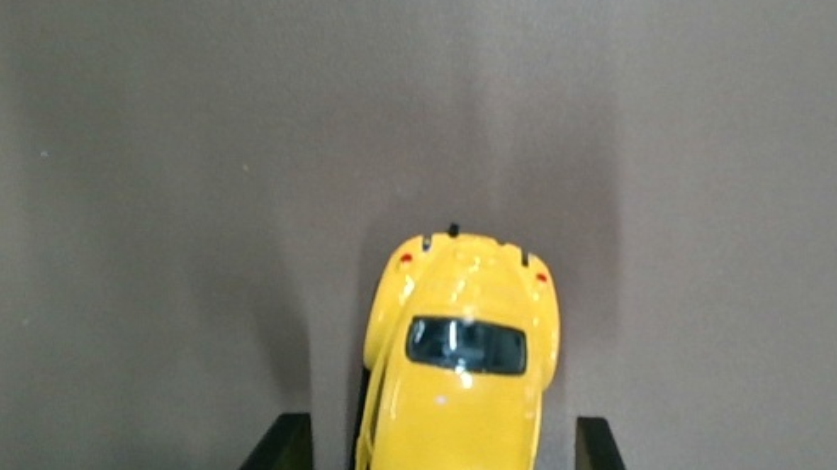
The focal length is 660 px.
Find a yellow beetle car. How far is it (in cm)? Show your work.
Pixel: (462, 328)
Endpoints: (362, 414), (536, 441)
Span in the image = √((536 − 362)² + (441 − 414)²) = 176 px
Real span ≈ 3.9 cm
Distance = focal length × real span ÷ span in the image = 660 × 3.9 ÷ 176 = 14.6 cm
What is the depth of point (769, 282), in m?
0.17
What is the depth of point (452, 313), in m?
0.14
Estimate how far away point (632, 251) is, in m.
0.17
